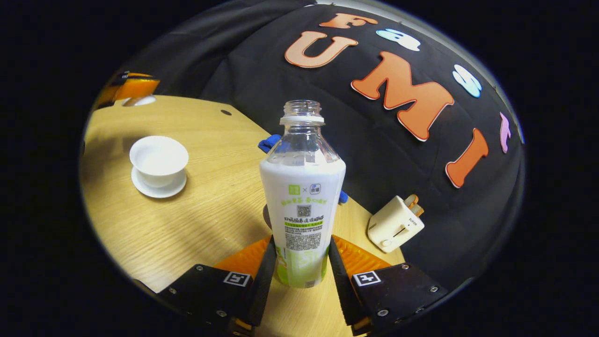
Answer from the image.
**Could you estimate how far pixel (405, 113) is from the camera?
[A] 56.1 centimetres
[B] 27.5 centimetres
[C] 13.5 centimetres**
[B] 27.5 centimetres

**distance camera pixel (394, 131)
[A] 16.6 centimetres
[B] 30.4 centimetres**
[B] 30.4 centimetres

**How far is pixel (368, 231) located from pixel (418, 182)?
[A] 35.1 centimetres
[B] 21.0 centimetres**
[B] 21.0 centimetres

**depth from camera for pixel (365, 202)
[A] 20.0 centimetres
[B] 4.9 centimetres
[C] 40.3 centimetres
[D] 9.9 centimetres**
[C] 40.3 centimetres

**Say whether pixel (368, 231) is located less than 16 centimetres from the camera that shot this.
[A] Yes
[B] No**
[B] No

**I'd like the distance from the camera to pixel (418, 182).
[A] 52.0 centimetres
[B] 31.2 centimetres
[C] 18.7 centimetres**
[B] 31.2 centimetres

